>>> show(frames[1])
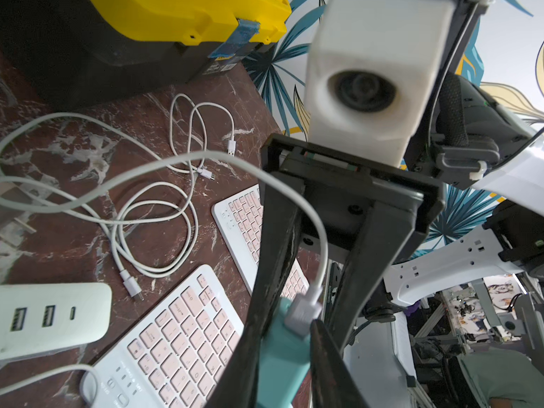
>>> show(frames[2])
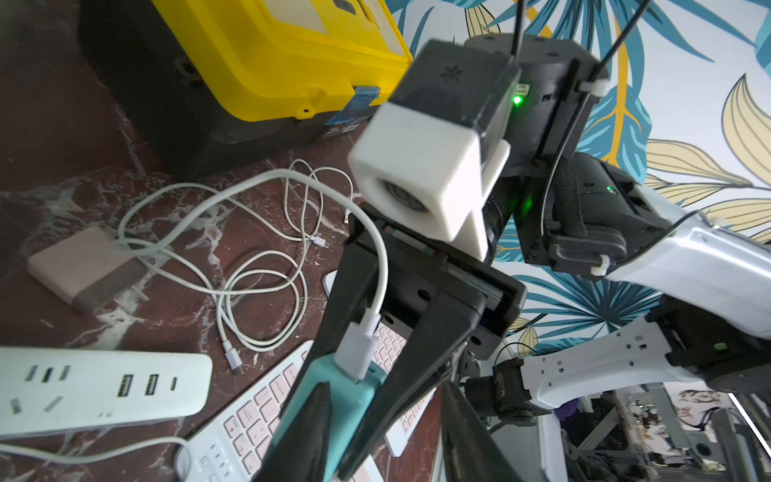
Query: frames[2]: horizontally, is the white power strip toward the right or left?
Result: left
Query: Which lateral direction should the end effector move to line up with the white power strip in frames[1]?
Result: left
